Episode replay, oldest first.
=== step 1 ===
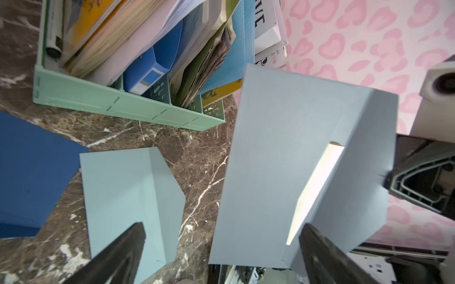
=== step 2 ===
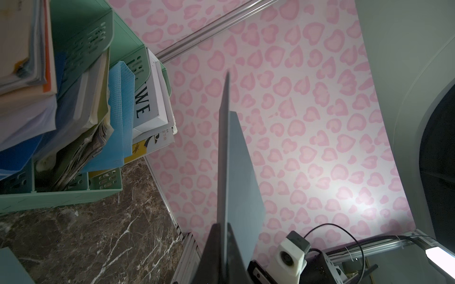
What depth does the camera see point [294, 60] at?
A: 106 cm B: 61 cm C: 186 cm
B

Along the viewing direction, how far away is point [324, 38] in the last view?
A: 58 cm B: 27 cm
A

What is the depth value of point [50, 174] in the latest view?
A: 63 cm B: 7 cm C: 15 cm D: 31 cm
D

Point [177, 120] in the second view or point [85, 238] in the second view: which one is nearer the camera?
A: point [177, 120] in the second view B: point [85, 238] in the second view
B

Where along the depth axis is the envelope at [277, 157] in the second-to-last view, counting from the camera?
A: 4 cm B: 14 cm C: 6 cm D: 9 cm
B

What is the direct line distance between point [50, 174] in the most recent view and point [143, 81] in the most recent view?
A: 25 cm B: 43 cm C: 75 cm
A

